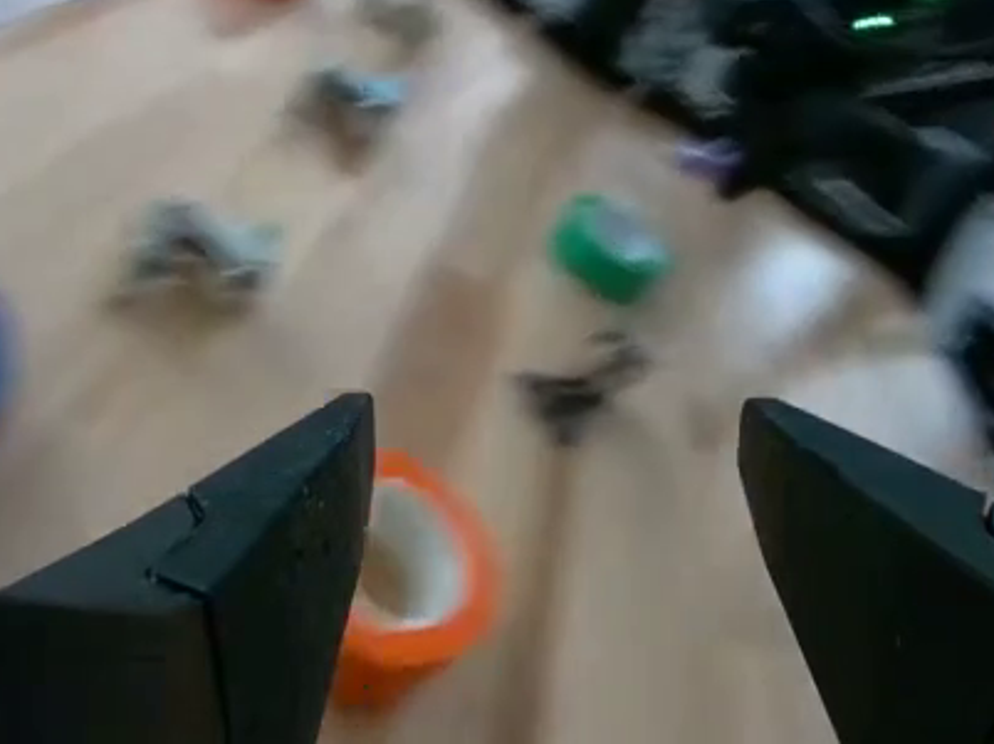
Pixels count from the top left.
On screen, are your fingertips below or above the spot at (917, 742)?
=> above
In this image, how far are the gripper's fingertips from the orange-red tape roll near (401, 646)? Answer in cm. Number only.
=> 11.4
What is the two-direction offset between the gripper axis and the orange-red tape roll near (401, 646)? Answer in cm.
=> 3.2 to the left; 9.2 down
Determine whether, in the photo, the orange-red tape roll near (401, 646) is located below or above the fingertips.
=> below
